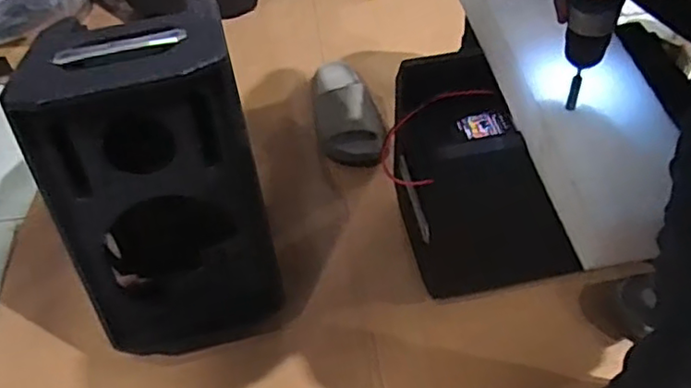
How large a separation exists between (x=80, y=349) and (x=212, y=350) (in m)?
0.201

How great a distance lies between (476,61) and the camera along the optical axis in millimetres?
828

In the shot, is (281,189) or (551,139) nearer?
(551,139)

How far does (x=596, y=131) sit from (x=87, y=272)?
0.624m

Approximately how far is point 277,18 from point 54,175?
2.770 feet

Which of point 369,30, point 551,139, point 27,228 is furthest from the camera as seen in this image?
point 369,30

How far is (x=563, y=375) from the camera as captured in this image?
0.864 meters

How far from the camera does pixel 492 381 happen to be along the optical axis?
0.862m

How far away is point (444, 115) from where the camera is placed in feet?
2.809

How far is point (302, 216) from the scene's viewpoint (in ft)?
3.512

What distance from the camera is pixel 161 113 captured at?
705 mm

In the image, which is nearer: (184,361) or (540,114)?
(540,114)

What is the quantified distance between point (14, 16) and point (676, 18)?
1159mm

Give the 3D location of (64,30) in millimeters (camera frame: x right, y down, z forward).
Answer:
(-365, -213, 803)

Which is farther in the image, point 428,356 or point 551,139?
point 428,356

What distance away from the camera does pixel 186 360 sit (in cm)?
91.1

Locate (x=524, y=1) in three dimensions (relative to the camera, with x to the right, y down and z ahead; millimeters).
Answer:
(218, -235, 753)

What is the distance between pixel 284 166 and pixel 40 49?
46.9 centimetres

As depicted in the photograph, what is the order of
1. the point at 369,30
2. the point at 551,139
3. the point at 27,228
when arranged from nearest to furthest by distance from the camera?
the point at 551,139 → the point at 27,228 → the point at 369,30

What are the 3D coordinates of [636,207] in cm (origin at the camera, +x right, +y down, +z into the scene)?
(27.4, 1.2, 58.6)

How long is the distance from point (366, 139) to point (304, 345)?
1.268ft

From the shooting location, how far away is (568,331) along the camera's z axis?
0.889m

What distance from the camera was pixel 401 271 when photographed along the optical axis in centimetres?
97.0
